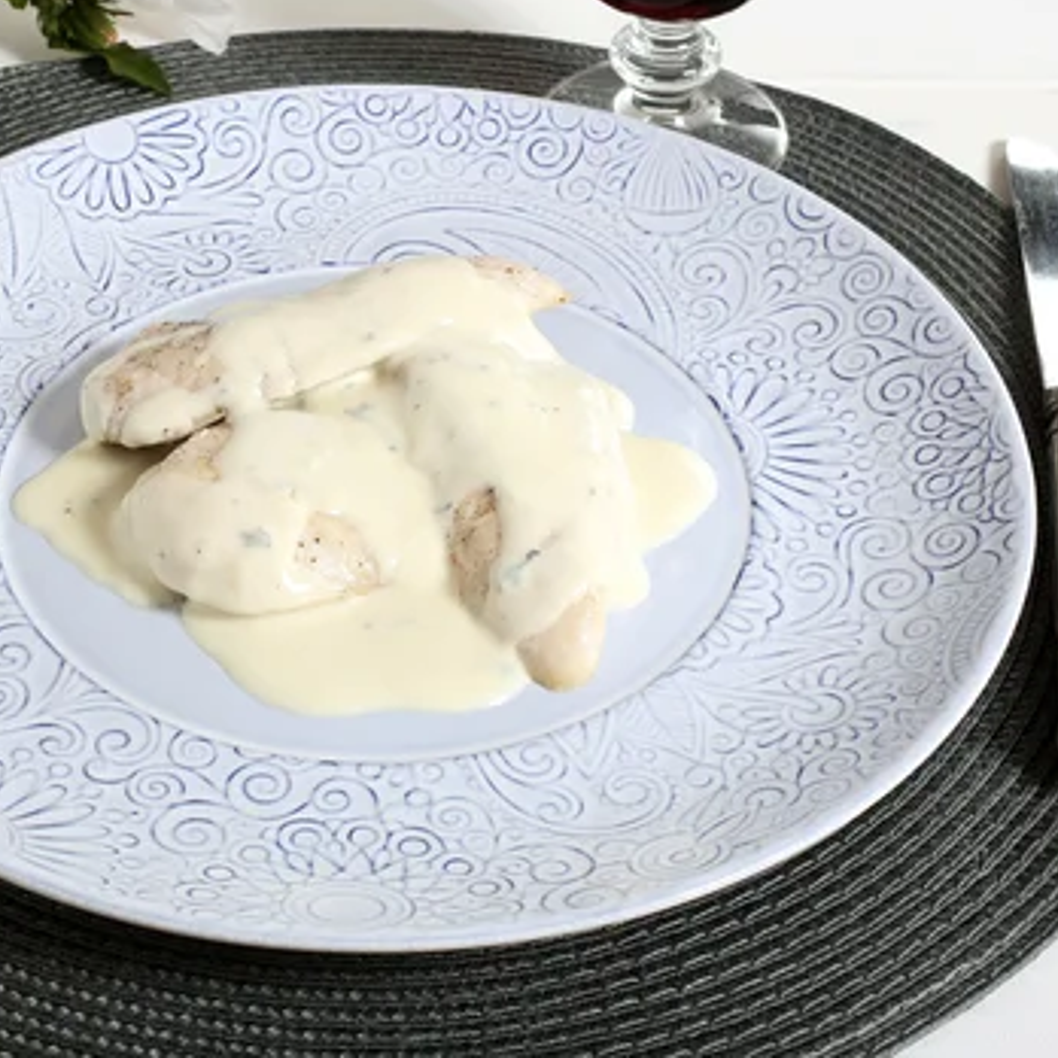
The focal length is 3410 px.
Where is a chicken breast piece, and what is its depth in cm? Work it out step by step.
Location: (302, 342)
Edge pixels: (83, 408), (551, 281)
Apparent size = sqrt((551 - 83)^2 + (408 - 281)^2) = 485 px
True size: about 11.0 cm
Depth = focal length * true size / apparent size = 3410 * 11.0 / 485 = 77.3 cm
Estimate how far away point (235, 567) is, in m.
0.724
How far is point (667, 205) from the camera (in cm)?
84.7
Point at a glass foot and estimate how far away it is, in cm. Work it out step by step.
Location: (694, 110)
Edge pixels: (560, 83), (785, 132)
Apparent size = sqrt((785 - 560)^2 + (132 - 83)^2) = 230 px
True size: about 6.1 cm
Depth = focal length * true size / apparent size = 3410 * 6.1 / 230 = 90.4 cm
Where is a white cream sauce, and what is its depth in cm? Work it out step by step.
Location: (378, 500)
Edge pixels: (19, 518), (700, 463)
Apparent size = sqrt((700 - 19)^2 + (518 - 463)^2) = 683 px
True size: about 14.9 cm
Depth = focal length * true size / apparent size = 3410 * 14.9 / 683 = 74.4 cm
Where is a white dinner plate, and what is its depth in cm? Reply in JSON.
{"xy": [375, 801], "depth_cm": 69.1}
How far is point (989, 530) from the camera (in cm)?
74.0
